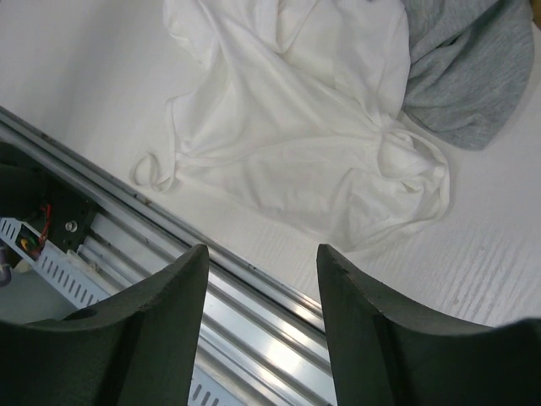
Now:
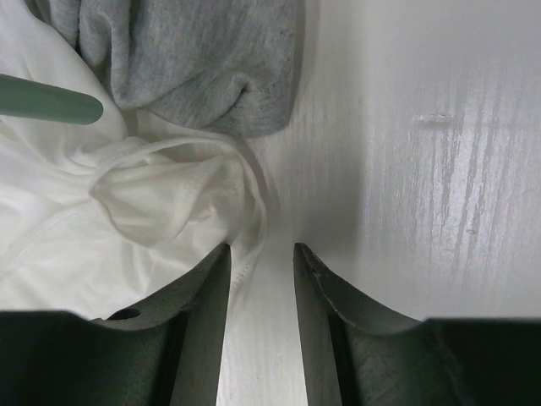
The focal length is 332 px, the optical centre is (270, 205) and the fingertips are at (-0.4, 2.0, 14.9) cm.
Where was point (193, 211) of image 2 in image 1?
[410, 178]
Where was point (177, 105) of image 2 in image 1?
[432, 114]
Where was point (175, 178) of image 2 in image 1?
[413, 155]
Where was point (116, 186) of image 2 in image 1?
[387, 140]
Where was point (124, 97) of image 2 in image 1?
[414, 98]
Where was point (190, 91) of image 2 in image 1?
[442, 111]
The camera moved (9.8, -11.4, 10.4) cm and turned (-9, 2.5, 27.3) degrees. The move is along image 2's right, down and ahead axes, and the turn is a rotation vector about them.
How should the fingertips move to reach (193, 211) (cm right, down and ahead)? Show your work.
Same point in image 1: (410, 178)
Lens distortion: small
With the camera's turn undone = (410, 178) rotated by (9, -2.5, -27.3) degrees = (358, 67)
Shift in x = 358 - 193 = 165 px
Pixels from centre = 358 - 270 = 88 px
Depth = (focal length * move right - pixels from centre * move ahead) / shift = (332 * 9.8 - 88 * 10.4) / 165 = (3253.6 - 915.2) / 165 = 2338.4 / 165 = 14.2 cm
Right of the camera = (x - centre x) * depth / focal length = (193 - 270) * 14.2 / 332 = -3.3 cm
Down from the camera = (y - centre y) * depth / focal length = (211 - 205) * 14.2 / 332 = 0.3 cm
Offset = (right, down, depth) - fingertips = (-3.3, 0.3, 14.2) - (-0.4, 2.0, 14.9) = (-2.9, -1.7, -0.7) cm
Would closing now pinch that exact spot? maybe
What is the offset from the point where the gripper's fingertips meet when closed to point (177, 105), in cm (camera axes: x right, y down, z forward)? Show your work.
Same point in image 1: (432, 114)
Lens distortion: small
With the camera's turn undone = (432, 114) rotated by (9, -2.5, -27.3) degrees = (351, -7)
Shift in x = 351 - 177 = 174 px
Pixels from centre = 351 - 270 = 81 px
Depth = (focal length * move right - pixels from centre * move ahead) / shift = (332 * 9.8 - 81 * 10.4) / 174 = (3253.6 - 842.4) / 174 = 2411.2 / 174 = 13.9 cm
Right of the camera = (x - centre x) * depth / focal length = (177 - 270) * 13.9 / 332 = -3.9 cm
Down from the camera = (y - centre y) * depth / focal length = (105 - 205) * 13.9 / 332 = -4.2 cm
Offset = (right, down, depth) - fingertips = (-3.9, -4.2, 13.9) - (-0.4, 2.0, 14.9) = (-3.5, -6.2, -1.0) cm
Would closing now pinch that exact spot? no
